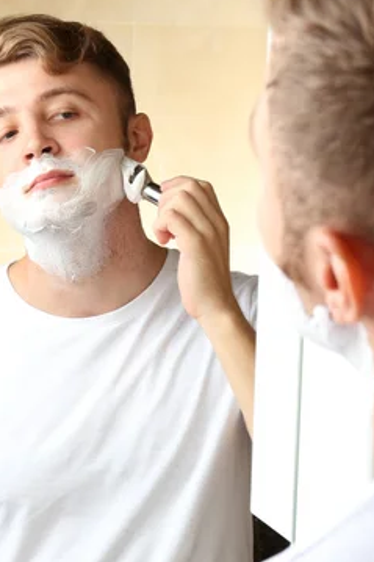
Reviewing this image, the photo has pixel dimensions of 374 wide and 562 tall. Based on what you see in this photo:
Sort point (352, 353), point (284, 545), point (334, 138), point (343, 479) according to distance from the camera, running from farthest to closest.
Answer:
1. point (284, 545)
2. point (343, 479)
3. point (352, 353)
4. point (334, 138)

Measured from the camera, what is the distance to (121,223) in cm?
123

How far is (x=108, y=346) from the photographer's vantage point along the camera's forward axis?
4.06 ft

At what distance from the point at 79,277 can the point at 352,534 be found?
0.75m

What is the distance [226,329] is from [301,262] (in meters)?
0.62

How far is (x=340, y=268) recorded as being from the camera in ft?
1.81

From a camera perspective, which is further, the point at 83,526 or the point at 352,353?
the point at 83,526

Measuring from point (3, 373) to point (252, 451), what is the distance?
11.2 inches

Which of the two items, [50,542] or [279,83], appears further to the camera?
[50,542]

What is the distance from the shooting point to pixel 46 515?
4.09ft

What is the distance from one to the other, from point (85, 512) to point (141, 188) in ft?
1.13

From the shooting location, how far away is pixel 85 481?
1245 mm

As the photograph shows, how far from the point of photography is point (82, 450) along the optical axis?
4.10 ft

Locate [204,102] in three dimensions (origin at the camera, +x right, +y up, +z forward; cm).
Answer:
(2, 18, 123)

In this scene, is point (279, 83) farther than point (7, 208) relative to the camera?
No

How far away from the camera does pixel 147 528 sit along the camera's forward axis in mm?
1224

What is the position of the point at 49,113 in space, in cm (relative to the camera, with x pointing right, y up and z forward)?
(-14, 17, 123)

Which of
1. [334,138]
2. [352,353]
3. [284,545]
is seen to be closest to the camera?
[334,138]

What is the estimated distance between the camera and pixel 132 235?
1.22 meters

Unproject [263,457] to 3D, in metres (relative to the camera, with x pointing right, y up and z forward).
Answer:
(0.07, -0.17, 1.13)

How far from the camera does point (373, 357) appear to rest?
1.95 ft

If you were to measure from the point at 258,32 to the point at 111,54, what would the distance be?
0.15m

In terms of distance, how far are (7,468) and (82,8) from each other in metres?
0.49
